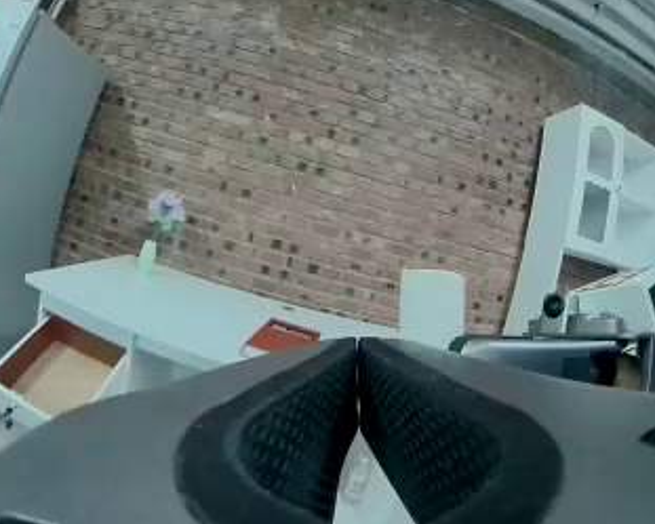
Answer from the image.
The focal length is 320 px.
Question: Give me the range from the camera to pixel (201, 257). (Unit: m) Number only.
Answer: 1.5

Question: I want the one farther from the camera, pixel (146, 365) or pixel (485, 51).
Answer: pixel (485, 51)

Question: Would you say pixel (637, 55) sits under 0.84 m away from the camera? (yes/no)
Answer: No

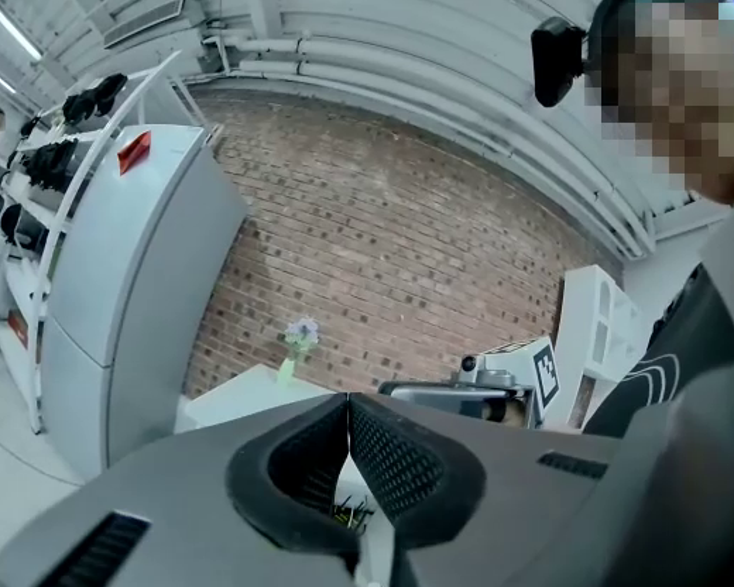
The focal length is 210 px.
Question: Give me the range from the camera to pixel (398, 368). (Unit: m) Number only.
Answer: 1.2

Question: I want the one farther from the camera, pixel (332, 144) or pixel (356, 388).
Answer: pixel (332, 144)

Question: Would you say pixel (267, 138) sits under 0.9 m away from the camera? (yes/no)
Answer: No

